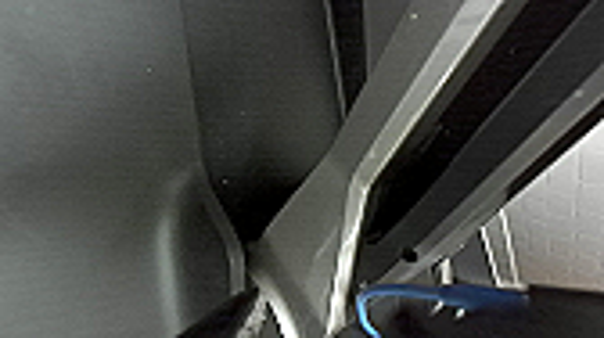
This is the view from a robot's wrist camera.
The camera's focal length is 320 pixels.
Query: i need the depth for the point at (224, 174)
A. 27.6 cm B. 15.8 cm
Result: A
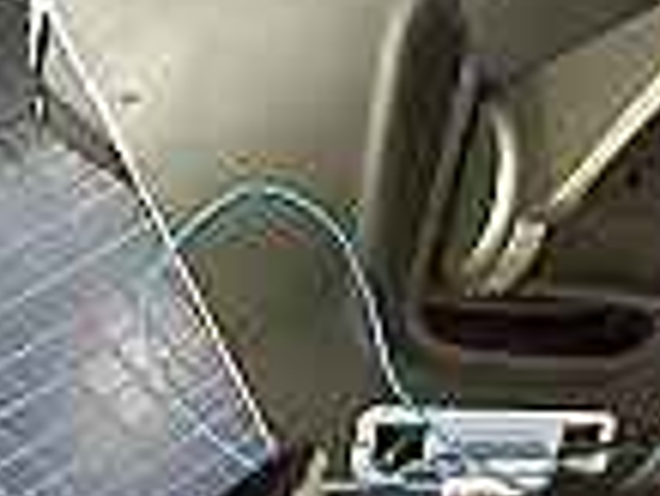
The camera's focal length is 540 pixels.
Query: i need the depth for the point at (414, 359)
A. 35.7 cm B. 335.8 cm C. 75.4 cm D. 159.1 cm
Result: A
